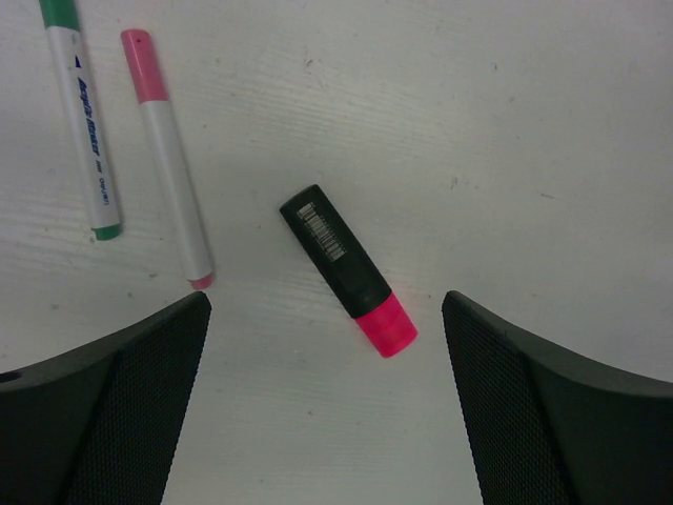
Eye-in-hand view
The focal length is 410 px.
finger-to-black-and-pink marker at (x=330, y=244) gap	7.1 cm
closer object to fingertips the pink cap at (x=389, y=328) vs the green cap at (x=64, y=16)	the pink cap
